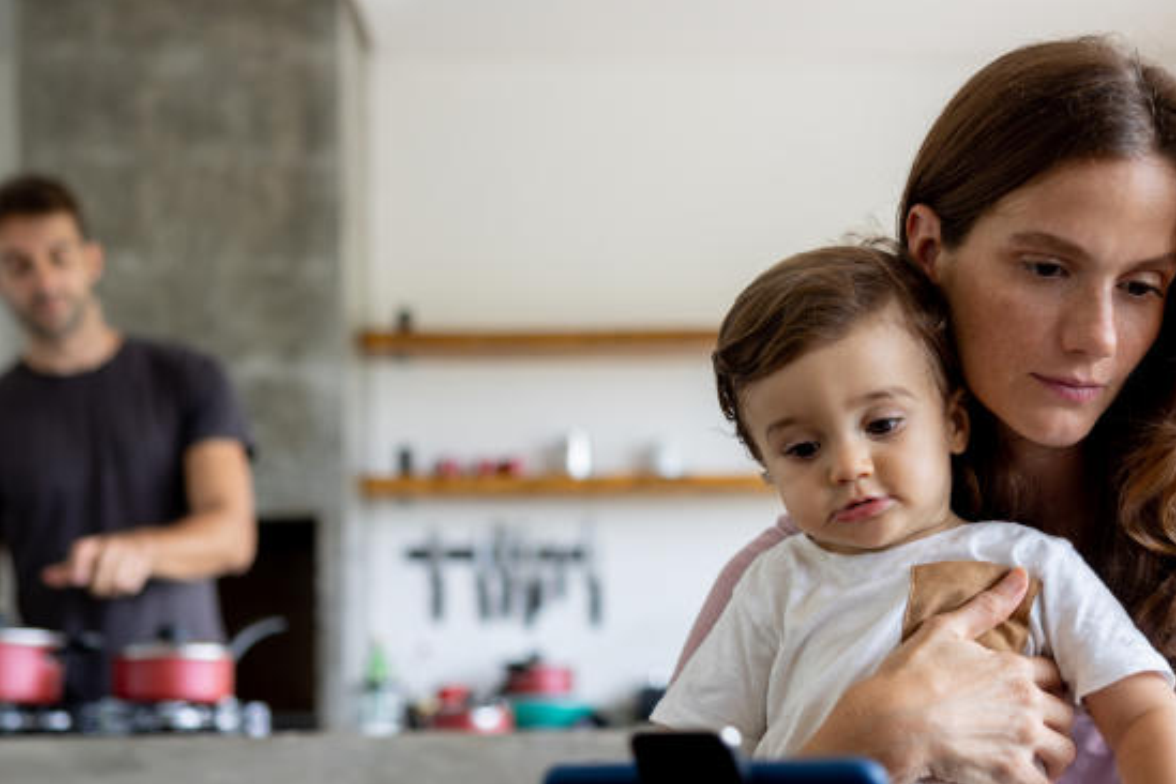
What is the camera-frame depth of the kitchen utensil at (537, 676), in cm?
495.3
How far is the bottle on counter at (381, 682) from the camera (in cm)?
524.2
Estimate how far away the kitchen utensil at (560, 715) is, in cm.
376.2
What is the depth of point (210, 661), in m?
2.96
